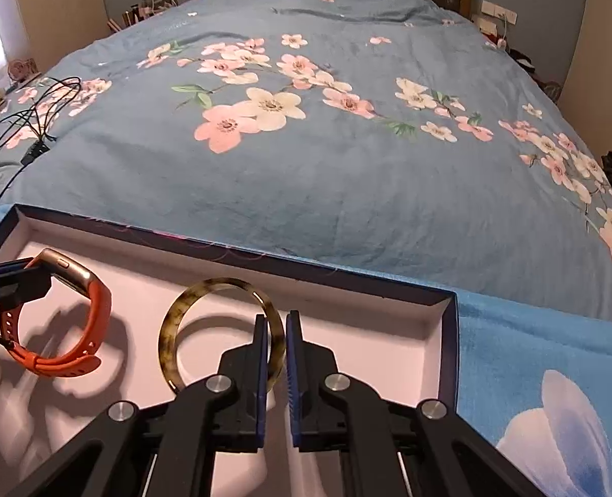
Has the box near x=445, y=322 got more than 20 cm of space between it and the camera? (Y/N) N.
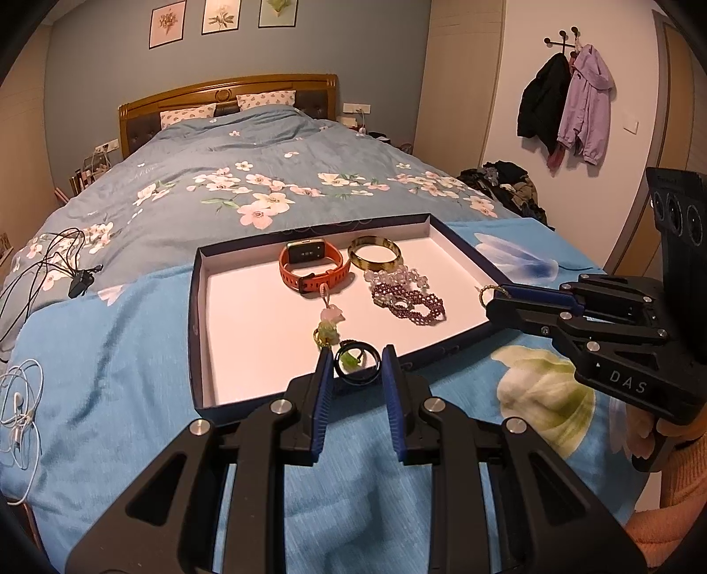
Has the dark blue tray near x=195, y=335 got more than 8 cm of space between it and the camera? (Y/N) Y.
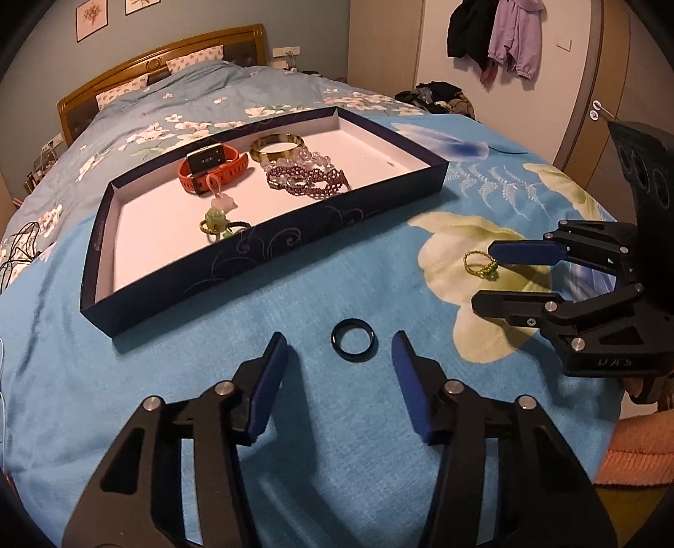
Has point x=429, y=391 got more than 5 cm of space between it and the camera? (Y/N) Y.
